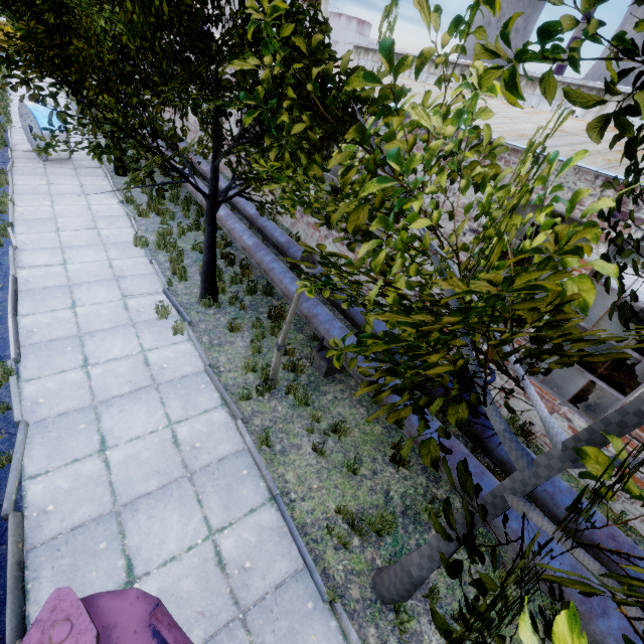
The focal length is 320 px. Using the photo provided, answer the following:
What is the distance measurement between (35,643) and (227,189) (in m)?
7.42

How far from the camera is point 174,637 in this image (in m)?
1.58

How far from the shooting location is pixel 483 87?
1174mm

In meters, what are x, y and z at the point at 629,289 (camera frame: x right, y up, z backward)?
(15.20, 1.62, -15.92)

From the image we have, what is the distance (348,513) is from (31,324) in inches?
292

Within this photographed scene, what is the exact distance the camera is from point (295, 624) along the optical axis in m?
4.02

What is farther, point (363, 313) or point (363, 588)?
point (363, 588)

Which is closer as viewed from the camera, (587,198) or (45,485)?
(45,485)

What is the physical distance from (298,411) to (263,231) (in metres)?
6.08

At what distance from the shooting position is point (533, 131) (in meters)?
7.22

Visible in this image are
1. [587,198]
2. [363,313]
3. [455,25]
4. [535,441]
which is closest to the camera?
[455,25]

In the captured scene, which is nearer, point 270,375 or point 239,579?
point 239,579

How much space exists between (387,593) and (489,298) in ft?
15.0

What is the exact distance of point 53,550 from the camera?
4.10 m

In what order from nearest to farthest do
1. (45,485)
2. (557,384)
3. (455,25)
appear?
1. (455,25)
2. (45,485)
3. (557,384)

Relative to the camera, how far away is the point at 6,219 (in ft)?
31.7

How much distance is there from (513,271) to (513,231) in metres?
1.05

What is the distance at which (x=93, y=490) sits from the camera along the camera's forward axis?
470cm

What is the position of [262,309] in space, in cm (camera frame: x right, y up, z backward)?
(-164, 34, -880)

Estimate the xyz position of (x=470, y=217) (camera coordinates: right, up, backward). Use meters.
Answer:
(3.28, 2.30, -7.12)

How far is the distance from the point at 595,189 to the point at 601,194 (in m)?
0.13

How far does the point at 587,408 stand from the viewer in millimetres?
8188

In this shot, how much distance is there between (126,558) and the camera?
13.7ft
